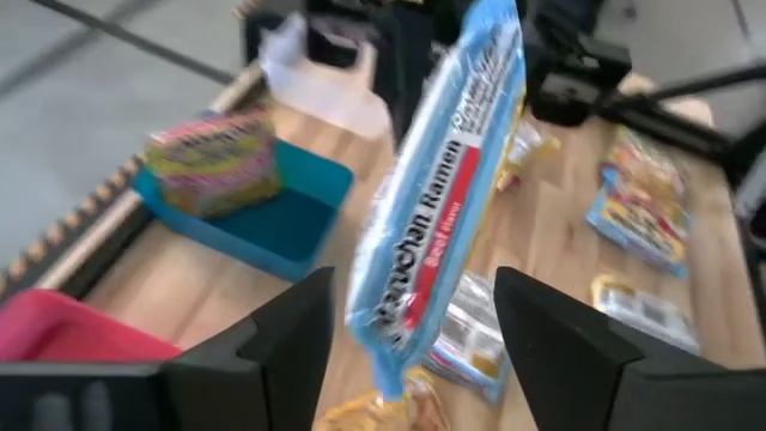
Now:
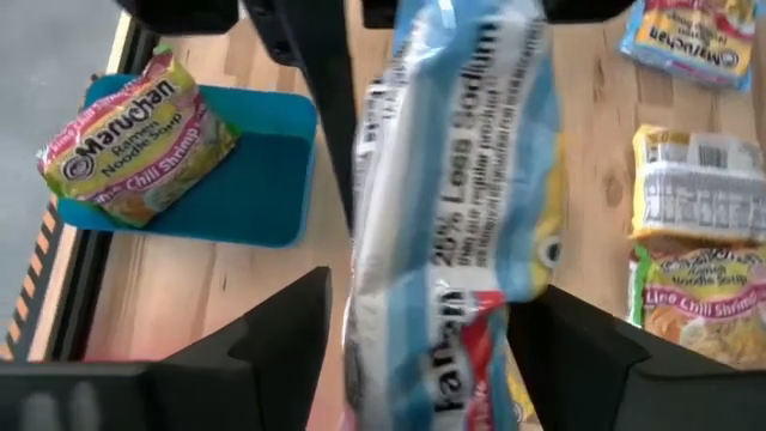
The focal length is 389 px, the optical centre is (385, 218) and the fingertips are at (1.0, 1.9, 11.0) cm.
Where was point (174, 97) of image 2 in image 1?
[259, 135]
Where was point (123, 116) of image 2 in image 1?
[222, 132]
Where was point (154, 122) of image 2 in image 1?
[238, 146]
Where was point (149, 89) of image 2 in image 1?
[247, 122]
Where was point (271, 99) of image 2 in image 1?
[321, 164]
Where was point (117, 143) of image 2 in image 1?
[208, 148]
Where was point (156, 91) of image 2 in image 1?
[251, 125]
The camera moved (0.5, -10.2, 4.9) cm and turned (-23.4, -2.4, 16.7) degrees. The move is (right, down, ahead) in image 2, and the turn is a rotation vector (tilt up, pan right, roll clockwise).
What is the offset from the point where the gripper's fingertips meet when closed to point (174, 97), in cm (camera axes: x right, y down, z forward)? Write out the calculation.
Same point in image 1: (259, 135)
Lens distortion: small
Corrected for the turn = (259, 135) rotated by (23.4, 2.4, -16.7) degrees = (210, -5)
Disparity in y = -5 - 97 = -102 px
Pixels from centre = -5 - 218 = -223 px
Depth = (focal length * move down - pixels from centre * move ahead) / disparity = (389 * (-10.2) - (-223) * 4.9) / (-102) = (-3967.8 - (-1092.7)) / (-102) = -2875.1 / (-102) = 28.2 cm
Right of the camera: about -15.5 cm
Down from the camera: about -8.9 cm
From the fingertips = (right, down, depth) - fingertips = (-15.5, -8.9, 28.2) - (1.0, 1.9, 11.0) = (-16.5, -10.8, 17.2) cm
Between the fingers? no
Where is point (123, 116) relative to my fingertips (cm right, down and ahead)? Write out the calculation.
Same point in image 1: (222, 132)
Lens distortion: small
Corrected for the turn = (222, 132) rotated by (23.4, 2.4, -16.7) degrees = (170, 5)
Disparity in y = 5 - 116 = -111 px
Pixels from centre = 5 - 218 = -213 px
Depth = (focal length * move down - pixels from centre * move ahead) / disparity = (389 * (-10.2) - (-213) * 4.9) / (-111) = (-3967.8 - (-1043.7)) / (-111) = -2924.1 / (-111) = 26.3 cm
Right of the camera: about -17.9 cm
Down from the camera: about -7.0 cm
From the fingertips = (right, down, depth) - fingertips = (-17.9, -7.0, 26.3) - (1.0, 1.9, 11.0) = (-18.9, -8.9, 15.3) cm
Between the fingers? no
